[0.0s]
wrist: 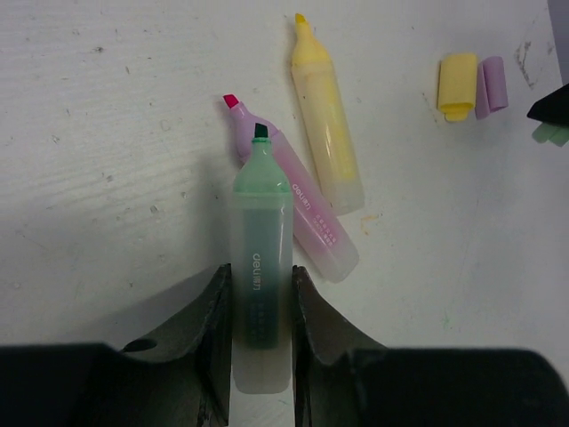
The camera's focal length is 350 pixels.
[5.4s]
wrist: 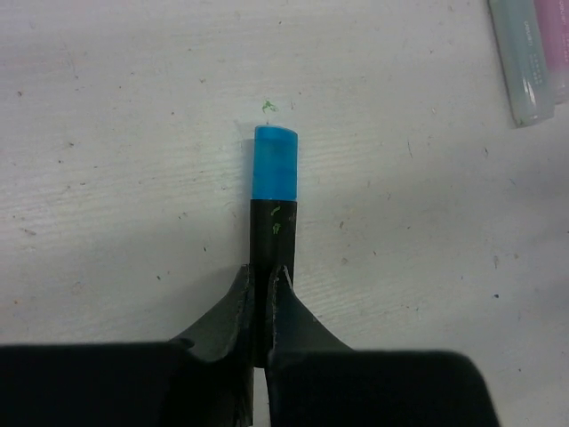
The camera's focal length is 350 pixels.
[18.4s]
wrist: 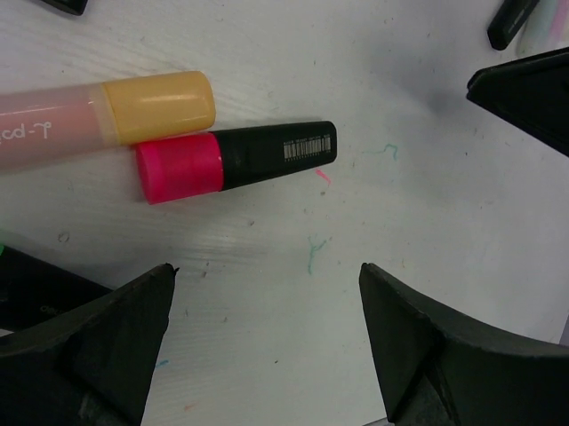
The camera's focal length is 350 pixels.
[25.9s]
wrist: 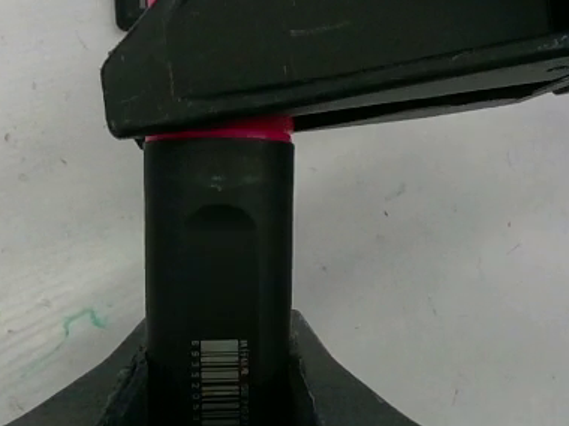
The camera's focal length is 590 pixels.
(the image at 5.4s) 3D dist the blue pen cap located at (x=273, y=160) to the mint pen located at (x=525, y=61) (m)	0.162
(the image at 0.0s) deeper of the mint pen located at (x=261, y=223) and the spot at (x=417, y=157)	spot at (x=417, y=157)
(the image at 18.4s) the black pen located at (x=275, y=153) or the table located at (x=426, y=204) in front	black pen
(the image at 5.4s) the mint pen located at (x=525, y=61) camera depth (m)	0.196
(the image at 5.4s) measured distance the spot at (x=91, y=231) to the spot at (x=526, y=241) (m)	0.238
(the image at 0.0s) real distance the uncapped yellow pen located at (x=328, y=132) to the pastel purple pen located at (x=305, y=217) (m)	0.045
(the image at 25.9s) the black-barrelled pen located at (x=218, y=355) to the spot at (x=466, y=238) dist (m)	0.222
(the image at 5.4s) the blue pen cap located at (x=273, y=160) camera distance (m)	0.149
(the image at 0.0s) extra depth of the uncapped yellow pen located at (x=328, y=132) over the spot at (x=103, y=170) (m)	0.046
